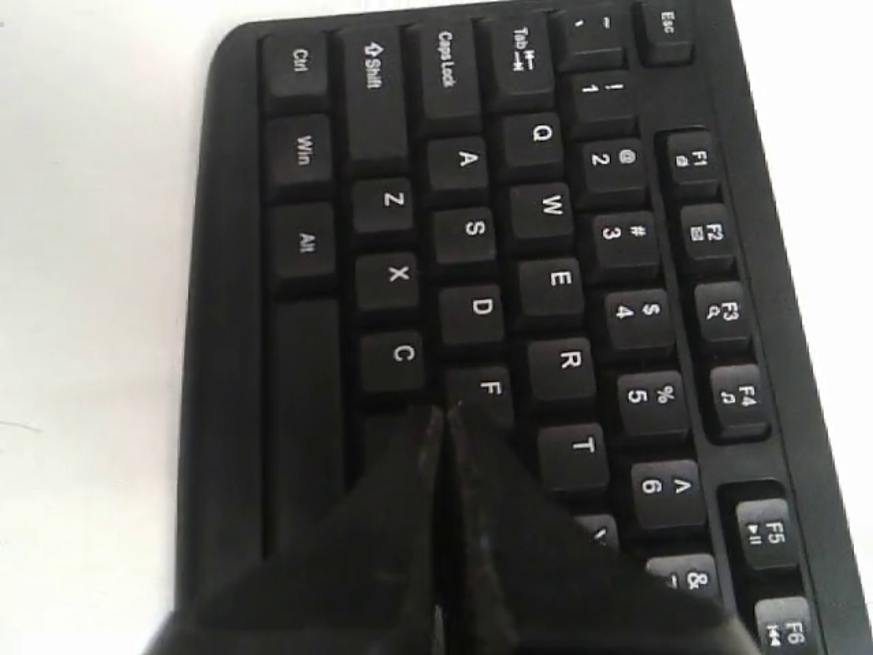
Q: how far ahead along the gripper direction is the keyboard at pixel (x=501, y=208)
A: around 5.5 cm
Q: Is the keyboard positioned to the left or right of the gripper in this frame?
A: right
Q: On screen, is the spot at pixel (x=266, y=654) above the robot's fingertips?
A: no
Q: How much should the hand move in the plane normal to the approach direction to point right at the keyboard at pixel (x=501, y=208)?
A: 1.5 cm right and 3.9 cm up
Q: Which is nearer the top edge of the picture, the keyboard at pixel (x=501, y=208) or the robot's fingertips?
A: the keyboard at pixel (x=501, y=208)
